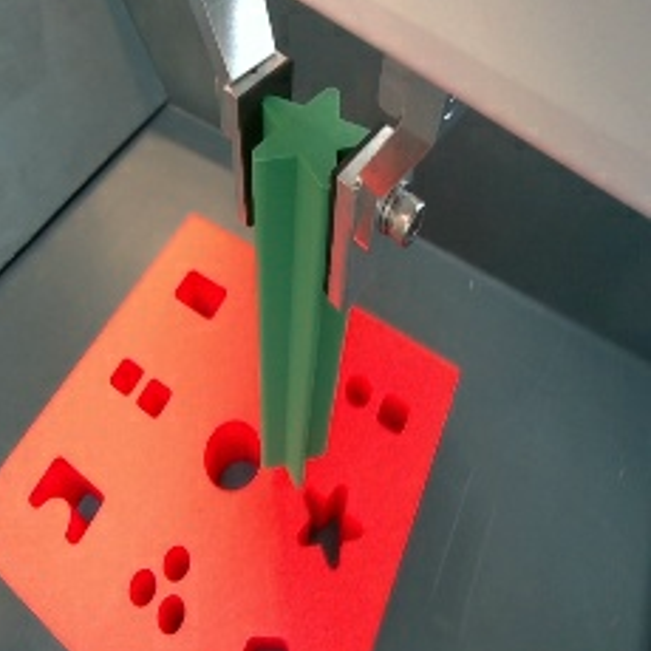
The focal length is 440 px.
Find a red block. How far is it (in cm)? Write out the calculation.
Pixel: (137, 519)
Endpoints: (56, 393), (389, 592)
Size in the image = sqrt((389 - 56)^2 + (592 - 393)^2) = 388 px
True size ≈ 22.7 cm
Distance = focal length * true size / size in the image = 440 * 22.7 / 388 = 25.7 cm
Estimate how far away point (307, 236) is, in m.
0.136
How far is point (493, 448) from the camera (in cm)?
32.5
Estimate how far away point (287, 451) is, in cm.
20.8
